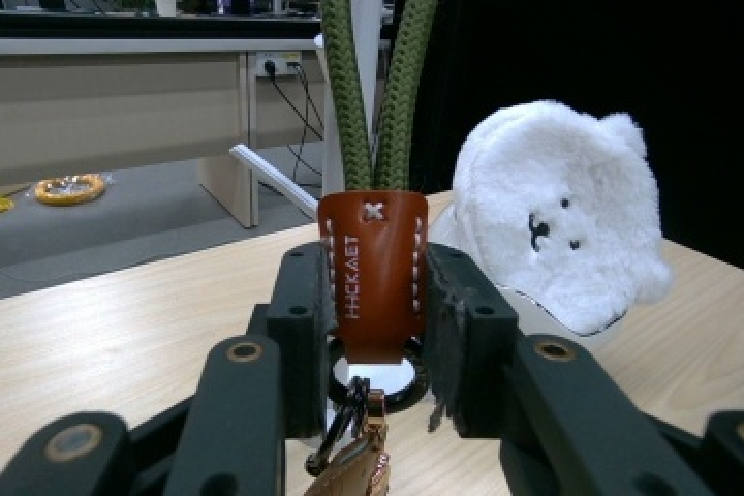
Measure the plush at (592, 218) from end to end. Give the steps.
True size ≈ 14.3 cm
Edge pixels: (467, 141), (666, 263)
Size in pixels = √((666 − 467)² + (263 − 141)²) = 233 px
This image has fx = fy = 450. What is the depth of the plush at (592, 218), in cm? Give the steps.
Distance = focal length × true size / size in pixels = 450 × 14.3 / 233 = 27.6 cm
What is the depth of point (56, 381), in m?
0.284
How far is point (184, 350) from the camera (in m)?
0.316
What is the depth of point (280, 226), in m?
1.805
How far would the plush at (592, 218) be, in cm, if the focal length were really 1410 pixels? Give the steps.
Distance = focal length × true size / size in pixels = 1410 × 14.3 / 233 = 86.5 cm
